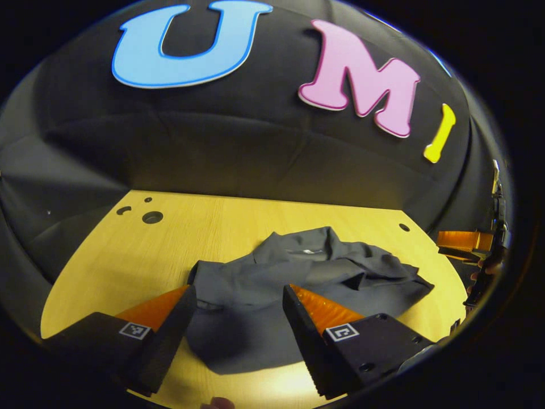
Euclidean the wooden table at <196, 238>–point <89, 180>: 0.42 m.
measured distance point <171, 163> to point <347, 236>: 0.49 m.
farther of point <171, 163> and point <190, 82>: Point <171, 163>.
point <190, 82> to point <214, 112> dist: 0.09 m.
